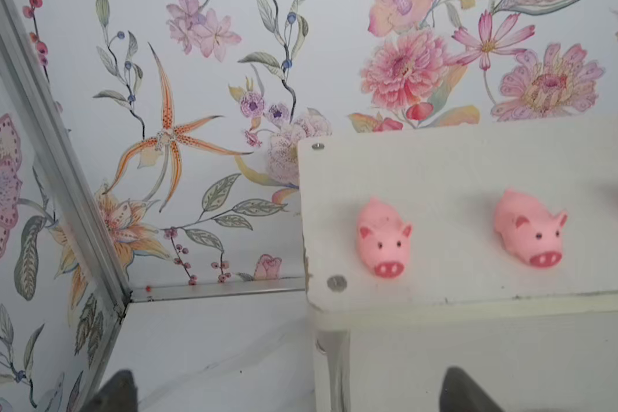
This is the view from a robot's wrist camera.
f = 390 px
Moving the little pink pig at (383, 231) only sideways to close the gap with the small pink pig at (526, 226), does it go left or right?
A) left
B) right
B) right
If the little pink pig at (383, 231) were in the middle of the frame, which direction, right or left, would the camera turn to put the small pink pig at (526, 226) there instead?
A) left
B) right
B) right
